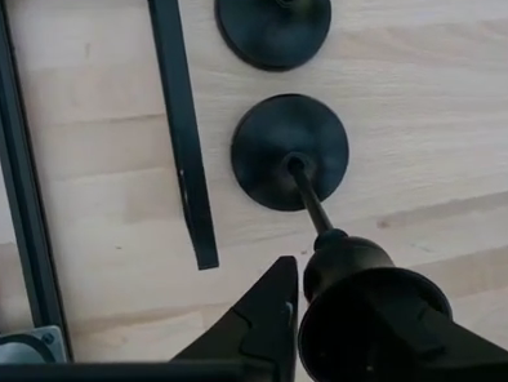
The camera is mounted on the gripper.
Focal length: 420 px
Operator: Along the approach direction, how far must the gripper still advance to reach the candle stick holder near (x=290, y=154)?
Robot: Roughly 0.135 m.
